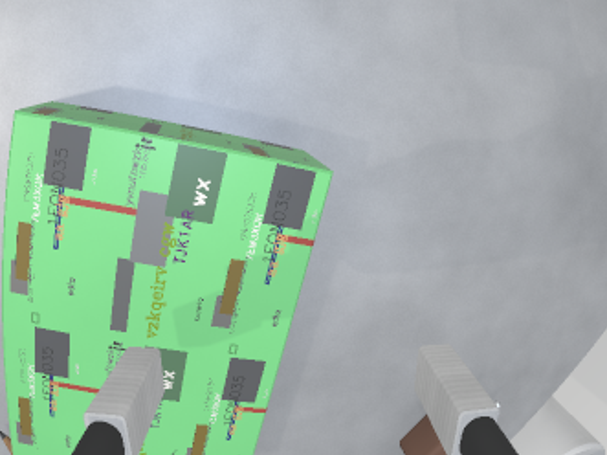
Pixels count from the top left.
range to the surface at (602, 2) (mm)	182
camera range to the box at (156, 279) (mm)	135
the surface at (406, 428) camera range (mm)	233
